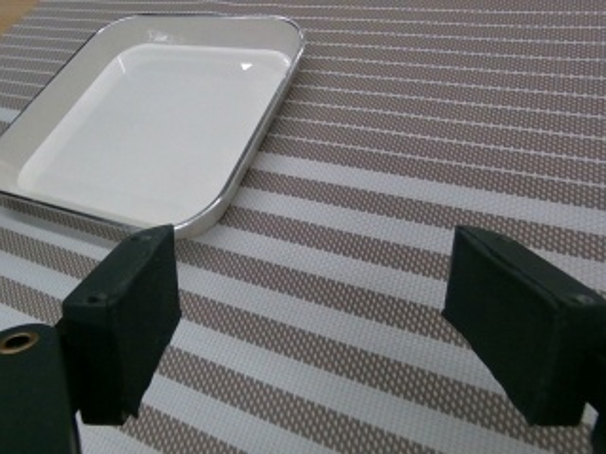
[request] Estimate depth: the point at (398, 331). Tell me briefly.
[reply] Somewhere near 14.9 centimetres.
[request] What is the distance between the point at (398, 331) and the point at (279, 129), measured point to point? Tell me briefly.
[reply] They're about 11.9 centimetres apart.
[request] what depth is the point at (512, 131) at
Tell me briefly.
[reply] 18.8 centimetres or so.
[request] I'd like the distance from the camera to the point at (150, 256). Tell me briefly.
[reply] Roughly 7.8 centimetres.
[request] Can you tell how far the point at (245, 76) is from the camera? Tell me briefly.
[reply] The camera is 24.2 centimetres from the point at (245, 76).
